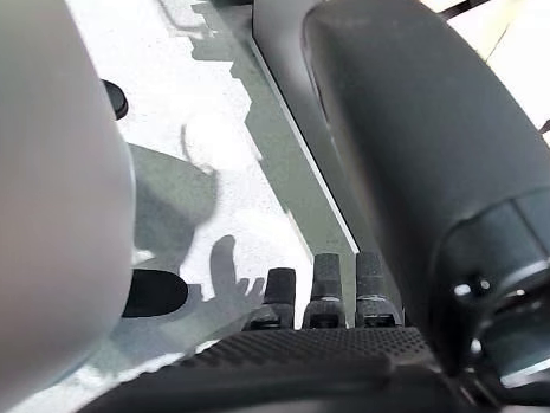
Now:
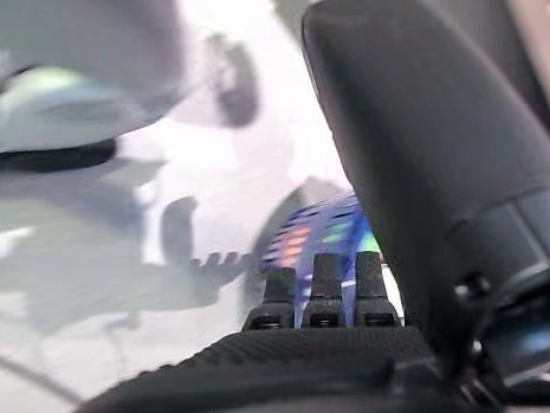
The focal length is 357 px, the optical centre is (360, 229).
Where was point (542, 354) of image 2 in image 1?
on the gripper
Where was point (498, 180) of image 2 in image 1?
on the gripper
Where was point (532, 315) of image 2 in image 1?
on the gripper
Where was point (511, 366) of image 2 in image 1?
on the gripper
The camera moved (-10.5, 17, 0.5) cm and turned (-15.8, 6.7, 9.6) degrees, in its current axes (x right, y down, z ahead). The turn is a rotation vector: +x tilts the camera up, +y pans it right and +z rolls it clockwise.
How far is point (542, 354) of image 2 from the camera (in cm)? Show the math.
Match in image 1: it moves with the camera, so can't triangulate
Depth ≈ 5.4 cm
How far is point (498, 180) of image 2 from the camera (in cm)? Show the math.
Match in image 1: it moves with the camera, so can't triangulate
Depth ≈ 5.7 cm
